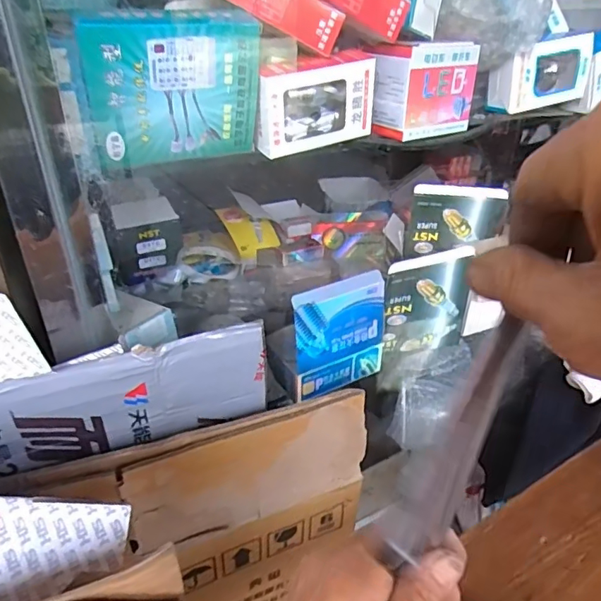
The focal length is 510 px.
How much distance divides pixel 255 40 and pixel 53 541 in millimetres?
378

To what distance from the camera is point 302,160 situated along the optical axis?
160.9cm

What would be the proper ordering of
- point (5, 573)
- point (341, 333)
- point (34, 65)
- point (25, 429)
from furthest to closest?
point (341, 333) → point (25, 429) → point (34, 65) → point (5, 573)

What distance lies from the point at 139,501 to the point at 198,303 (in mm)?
300

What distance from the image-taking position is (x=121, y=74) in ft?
1.239

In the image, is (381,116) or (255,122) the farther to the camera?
(381,116)

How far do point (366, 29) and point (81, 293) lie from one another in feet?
1.111

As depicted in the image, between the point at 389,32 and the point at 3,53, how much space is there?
31.3 centimetres

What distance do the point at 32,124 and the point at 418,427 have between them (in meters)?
0.660

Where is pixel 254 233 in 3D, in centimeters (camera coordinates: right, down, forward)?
(-8.1, -11.7, 89.2)

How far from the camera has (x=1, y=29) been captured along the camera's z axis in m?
0.319

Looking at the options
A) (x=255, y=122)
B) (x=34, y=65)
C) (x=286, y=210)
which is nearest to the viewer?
(x=34, y=65)

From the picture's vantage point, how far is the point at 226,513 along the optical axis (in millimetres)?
489

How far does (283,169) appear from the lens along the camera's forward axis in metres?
1.612

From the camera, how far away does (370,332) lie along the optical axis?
24.50 inches

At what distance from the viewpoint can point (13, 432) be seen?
40.5cm

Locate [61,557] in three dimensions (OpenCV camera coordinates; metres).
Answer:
(-0.135, 0.145, 0.285)

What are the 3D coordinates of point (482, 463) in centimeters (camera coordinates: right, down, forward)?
(28.7, 25.7, 80.1)

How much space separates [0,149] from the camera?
13.66 inches

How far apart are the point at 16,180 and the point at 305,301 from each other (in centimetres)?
29.7

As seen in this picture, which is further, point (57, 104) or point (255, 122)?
point (255, 122)

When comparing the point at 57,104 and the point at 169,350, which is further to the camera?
the point at 169,350

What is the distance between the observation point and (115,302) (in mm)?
493
